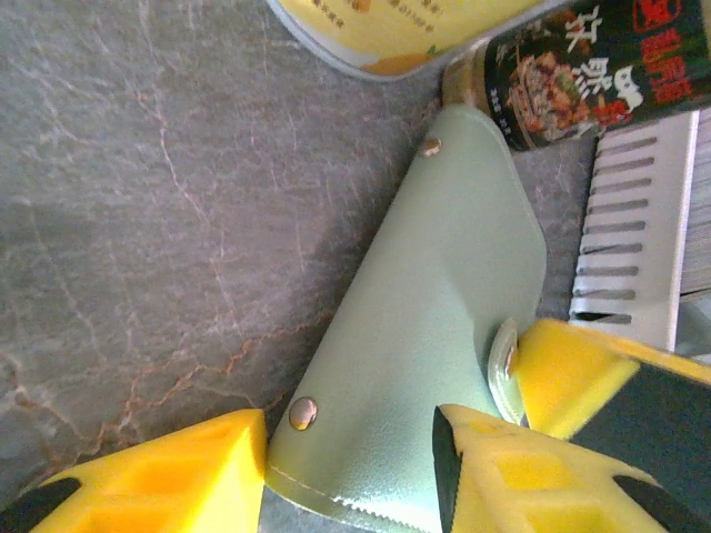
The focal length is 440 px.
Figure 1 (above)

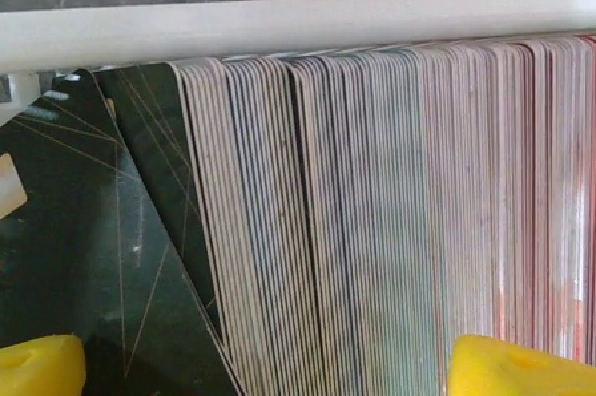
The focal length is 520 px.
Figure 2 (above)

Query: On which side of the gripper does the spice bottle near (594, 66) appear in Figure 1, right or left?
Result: Right.
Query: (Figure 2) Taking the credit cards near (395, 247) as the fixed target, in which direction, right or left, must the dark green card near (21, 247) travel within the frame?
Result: Right.
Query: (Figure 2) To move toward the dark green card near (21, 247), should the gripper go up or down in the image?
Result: Up.
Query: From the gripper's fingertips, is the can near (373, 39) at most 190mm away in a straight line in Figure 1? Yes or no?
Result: Yes.
